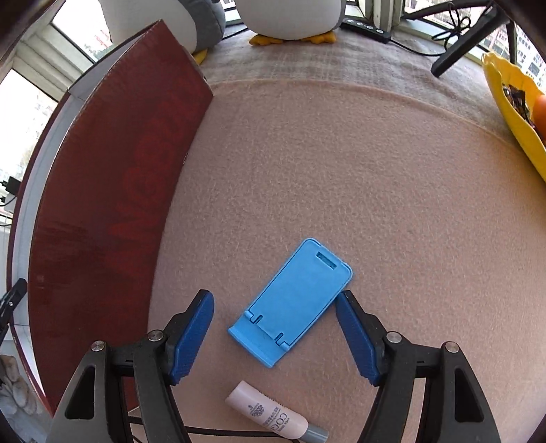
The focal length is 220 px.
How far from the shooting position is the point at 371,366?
5.8cm

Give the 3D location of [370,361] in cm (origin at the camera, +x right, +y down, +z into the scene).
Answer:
(3.6, 5.1, 6.0)

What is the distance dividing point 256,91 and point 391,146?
0.416 ft

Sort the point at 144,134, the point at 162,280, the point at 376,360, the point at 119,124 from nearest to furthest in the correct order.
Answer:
the point at 376,360 < the point at 119,124 < the point at 144,134 < the point at 162,280

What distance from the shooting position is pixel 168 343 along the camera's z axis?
0.215 ft

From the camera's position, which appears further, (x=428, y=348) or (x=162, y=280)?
(x=162, y=280)

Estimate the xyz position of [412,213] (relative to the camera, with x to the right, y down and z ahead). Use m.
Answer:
(0.091, -0.007, 0.120)

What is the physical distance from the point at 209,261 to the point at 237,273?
0.073 ft

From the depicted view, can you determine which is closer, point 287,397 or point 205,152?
point 287,397

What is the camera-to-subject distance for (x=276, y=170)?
0.484 feet

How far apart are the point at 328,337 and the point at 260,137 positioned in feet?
0.486

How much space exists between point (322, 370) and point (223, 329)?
2.75 inches

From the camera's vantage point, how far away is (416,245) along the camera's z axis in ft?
0.375

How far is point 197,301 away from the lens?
0.098 meters

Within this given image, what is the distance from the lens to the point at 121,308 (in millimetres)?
113

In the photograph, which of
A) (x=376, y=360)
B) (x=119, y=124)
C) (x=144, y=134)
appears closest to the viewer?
(x=376, y=360)

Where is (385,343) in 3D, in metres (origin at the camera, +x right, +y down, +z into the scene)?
(0.043, 0.046, 0.064)

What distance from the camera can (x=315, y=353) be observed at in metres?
0.111

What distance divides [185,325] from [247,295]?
0.185ft

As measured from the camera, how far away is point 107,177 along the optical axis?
3.82 inches

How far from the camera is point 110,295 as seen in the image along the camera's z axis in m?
0.105

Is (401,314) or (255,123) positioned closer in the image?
(401,314)

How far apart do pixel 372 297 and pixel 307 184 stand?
83 millimetres
